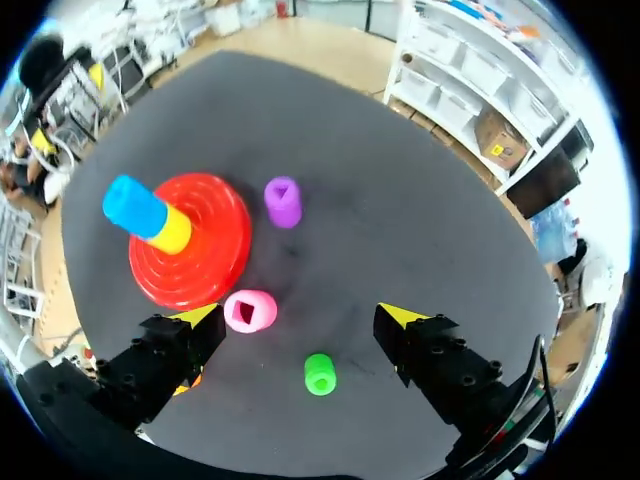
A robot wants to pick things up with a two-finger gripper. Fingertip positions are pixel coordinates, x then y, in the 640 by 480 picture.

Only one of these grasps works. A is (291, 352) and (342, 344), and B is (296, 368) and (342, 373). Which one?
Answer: B

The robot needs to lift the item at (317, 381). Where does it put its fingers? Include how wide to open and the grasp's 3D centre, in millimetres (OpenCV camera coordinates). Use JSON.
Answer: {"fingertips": [[294, 373], [345, 366]], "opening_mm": 47, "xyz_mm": [12, 126, 164]}

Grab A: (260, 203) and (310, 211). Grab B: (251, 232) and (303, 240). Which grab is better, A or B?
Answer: A

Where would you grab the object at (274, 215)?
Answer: [[259, 213], [309, 201]]

